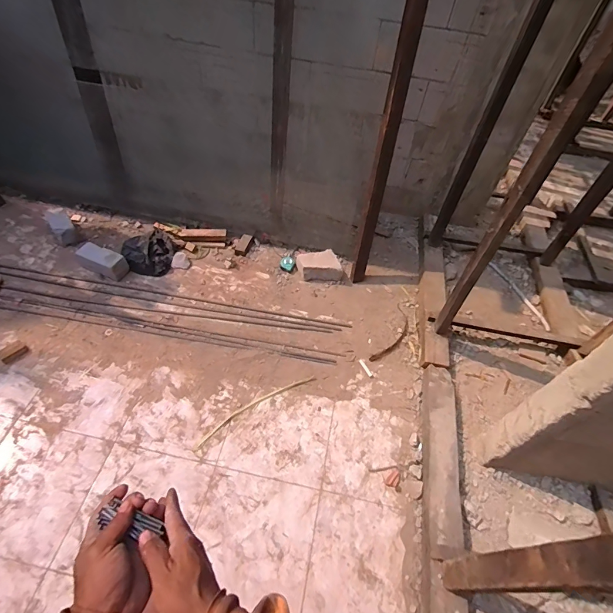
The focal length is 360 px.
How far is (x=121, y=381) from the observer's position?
1.599 metres

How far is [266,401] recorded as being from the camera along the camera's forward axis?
61.68 inches

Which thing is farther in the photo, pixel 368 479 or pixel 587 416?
pixel 368 479

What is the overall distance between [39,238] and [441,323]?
7.835ft

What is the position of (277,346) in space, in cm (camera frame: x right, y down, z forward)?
(-14.2, 19.3, 174.8)

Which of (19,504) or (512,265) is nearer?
(19,504)

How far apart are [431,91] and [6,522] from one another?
2.684 metres

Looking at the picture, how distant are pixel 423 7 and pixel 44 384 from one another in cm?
222.5

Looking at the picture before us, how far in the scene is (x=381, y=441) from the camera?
148.7 cm

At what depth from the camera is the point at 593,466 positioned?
127.3 centimetres

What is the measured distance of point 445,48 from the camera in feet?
5.850

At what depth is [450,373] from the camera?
169.8 centimetres

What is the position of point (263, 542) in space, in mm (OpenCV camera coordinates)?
(-151, 825, 1252)

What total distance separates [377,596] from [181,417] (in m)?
0.957

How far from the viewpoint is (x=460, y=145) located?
209.0 cm

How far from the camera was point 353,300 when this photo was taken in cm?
195.8

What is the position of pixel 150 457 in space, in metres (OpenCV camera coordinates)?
(-0.610, 0.592, 1.403)

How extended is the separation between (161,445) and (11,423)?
0.663 metres

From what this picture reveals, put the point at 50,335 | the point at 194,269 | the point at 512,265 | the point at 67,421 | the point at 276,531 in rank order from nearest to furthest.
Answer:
1. the point at 276,531
2. the point at 67,421
3. the point at 50,335
4. the point at 194,269
5. the point at 512,265

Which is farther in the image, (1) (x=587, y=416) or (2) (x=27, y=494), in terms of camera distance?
(2) (x=27, y=494)

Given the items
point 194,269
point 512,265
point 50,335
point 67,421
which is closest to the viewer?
point 67,421

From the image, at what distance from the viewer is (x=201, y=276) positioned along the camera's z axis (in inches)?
79.37

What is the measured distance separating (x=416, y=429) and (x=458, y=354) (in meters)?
0.507
